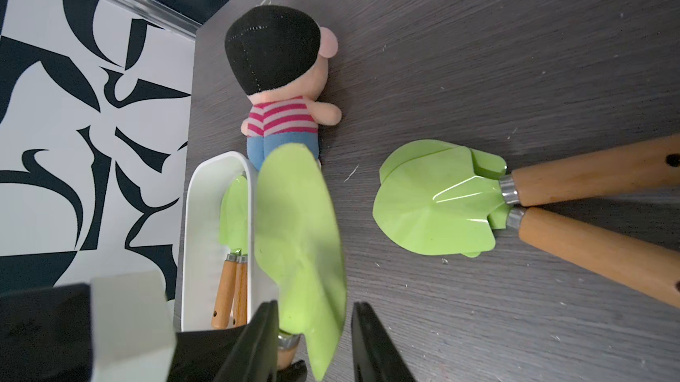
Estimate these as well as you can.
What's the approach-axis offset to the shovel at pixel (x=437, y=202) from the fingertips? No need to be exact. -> 11 cm
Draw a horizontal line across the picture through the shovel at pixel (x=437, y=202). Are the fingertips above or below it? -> below
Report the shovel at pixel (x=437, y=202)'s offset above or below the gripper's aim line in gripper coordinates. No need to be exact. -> down by 3 cm
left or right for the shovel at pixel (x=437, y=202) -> right
